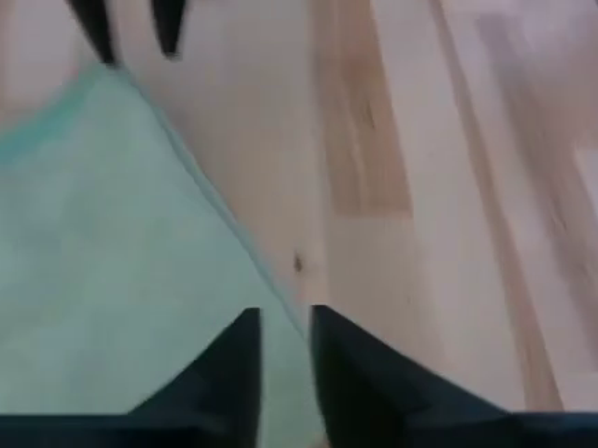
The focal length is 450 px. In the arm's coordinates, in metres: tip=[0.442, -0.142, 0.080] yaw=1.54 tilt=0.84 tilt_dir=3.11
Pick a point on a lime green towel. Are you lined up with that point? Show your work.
Lime green towel: pixel (19, 287)
Going straight down, the gripper lands at: (267, 387)
Gap right in the picture ≈ -0.108 m
Gap up in the picture ≈ 0.042 m
Picture right, in the arm's axes = (cos(yaw), sin(yaw)) = (cos(1.54), sin(1.54)) = (0.031, 1.000)
Picture up, in the arm's axes = (-sin(yaw), cos(yaw)) = (-1.000, 0.031)
Move = gap right * picture right + gap up * picture up = -0.108 * (0.031, 1.000) + 0.042 * (-1.000, 0.031) = (-0.045, -0.107) m
New position = tip + move = (0.442, -0.142) + (-0.045, -0.107) = (0.397, -0.249) m
Distance to move = sqrt((-0.045)^2 + (-0.107)^2) = 0.116 m
Lined up (within 0.02 m)? 0.116 >= 0.02, so no
